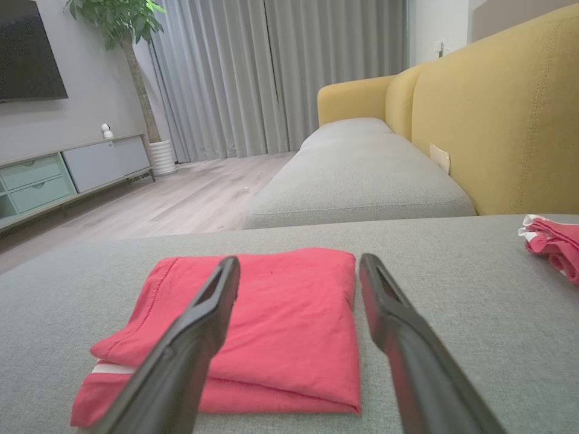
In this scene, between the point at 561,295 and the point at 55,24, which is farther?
the point at 55,24

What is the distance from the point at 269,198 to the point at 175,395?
723 millimetres

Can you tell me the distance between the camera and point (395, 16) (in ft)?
10.50

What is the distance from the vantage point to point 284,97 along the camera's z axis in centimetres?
370.4

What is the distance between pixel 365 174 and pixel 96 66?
10.582ft

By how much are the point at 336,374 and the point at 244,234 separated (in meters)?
0.33

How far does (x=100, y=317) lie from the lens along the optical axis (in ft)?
1.05

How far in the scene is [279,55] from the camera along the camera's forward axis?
354.5 cm

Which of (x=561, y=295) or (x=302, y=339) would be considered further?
(x=561, y=295)

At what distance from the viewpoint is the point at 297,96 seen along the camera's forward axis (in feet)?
12.05

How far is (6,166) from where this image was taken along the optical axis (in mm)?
1793

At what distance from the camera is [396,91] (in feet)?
6.28

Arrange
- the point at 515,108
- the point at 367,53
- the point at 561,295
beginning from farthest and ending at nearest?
the point at 367,53 → the point at 515,108 → the point at 561,295

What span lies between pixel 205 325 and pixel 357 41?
152.75 inches

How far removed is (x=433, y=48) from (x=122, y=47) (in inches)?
118.42

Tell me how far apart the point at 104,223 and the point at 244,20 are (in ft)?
9.12

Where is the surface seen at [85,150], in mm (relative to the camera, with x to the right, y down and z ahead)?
(-1588, -514, 2362)

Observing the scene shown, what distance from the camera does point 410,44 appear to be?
121.14 inches

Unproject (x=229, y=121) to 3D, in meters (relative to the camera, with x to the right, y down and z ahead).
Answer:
(-0.768, -1.221, 3.930)

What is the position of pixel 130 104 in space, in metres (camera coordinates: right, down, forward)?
(-1.734, -1.225, 3.347)

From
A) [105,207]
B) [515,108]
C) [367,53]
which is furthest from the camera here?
[367,53]

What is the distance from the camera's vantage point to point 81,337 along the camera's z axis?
0.29 m

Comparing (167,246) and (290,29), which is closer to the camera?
(167,246)
